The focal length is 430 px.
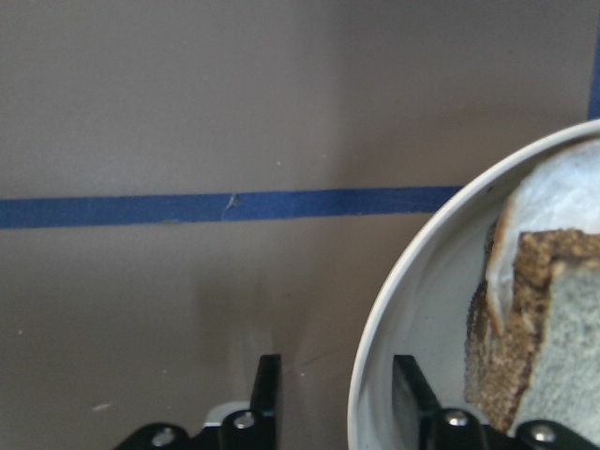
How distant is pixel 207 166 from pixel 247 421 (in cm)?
8.1

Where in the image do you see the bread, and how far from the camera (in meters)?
(562, 348), 0.127 meters

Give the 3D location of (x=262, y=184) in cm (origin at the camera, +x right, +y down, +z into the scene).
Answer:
(-1.4, -1.5, 15.2)

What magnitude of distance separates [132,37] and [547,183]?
0.14 m

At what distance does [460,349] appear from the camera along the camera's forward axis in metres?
0.17

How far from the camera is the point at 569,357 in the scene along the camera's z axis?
0.13m

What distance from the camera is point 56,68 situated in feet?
0.44

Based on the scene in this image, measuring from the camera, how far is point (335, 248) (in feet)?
0.53

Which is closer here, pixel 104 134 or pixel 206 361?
pixel 104 134

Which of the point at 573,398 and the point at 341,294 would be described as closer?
the point at 573,398

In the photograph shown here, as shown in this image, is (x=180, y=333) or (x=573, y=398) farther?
(x=180, y=333)

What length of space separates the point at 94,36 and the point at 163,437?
0.387ft

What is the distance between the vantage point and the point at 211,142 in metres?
0.15

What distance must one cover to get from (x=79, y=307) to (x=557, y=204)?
0.540 feet

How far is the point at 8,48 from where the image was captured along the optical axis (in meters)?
0.13

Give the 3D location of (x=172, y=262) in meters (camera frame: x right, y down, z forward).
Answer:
(-0.046, 0.013, 0.153)

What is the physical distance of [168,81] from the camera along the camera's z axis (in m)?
0.14

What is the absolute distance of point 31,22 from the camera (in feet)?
0.43
